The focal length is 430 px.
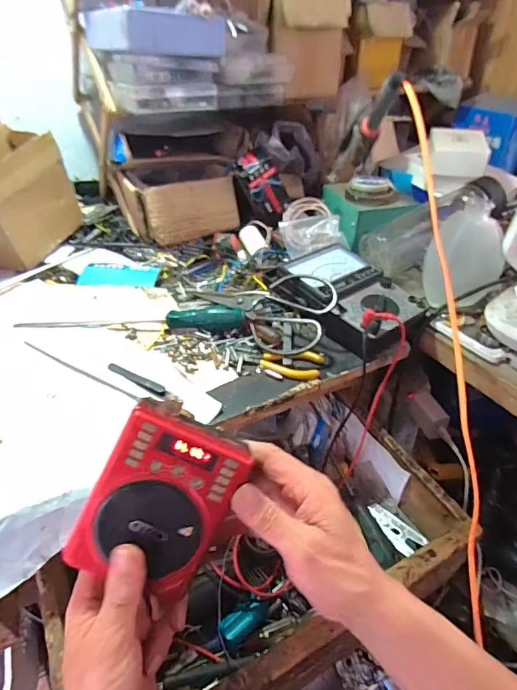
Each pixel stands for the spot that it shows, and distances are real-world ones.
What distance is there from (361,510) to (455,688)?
0.791 ft

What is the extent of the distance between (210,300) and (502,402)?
365mm

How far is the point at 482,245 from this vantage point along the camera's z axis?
1.713ft

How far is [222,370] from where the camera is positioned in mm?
484

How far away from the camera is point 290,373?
1.564ft

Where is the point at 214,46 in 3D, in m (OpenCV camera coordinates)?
(-0.056, -0.377, 0.548)

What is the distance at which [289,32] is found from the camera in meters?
0.623

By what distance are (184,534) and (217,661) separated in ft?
0.762

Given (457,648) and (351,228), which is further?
(351,228)

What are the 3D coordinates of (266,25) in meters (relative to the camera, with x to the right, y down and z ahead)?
(0.011, -0.457, 0.621)

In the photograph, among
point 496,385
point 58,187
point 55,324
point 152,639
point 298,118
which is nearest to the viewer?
point 152,639

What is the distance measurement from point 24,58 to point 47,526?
76.9cm

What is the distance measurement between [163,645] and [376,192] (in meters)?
0.601

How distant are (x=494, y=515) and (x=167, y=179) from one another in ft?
2.515

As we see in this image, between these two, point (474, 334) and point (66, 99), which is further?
point (66, 99)

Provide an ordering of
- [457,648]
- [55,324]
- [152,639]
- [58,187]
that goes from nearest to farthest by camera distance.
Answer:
[457,648], [152,639], [55,324], [58,187]

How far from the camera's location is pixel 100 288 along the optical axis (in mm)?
594

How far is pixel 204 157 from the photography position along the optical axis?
712mm

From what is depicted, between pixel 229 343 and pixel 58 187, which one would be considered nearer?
pixel 229 343

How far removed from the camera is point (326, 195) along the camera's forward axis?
2.381 ft

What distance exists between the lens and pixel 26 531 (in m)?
0.357

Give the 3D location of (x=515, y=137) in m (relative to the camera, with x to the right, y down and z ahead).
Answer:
(0.498, -0.403, 0.842)

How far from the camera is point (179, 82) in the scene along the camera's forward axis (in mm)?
578
